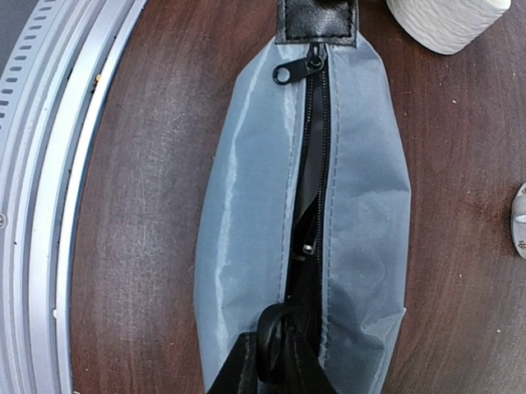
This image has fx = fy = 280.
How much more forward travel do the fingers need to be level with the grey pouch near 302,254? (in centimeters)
Something like 2.3 centimeters.
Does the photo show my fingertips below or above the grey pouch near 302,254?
The fingertips appear below the grey pouch near 302,254 in the photo.
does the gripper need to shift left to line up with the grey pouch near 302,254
no
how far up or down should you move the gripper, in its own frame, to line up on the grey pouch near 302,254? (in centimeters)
Go 2.5 centimeters up.
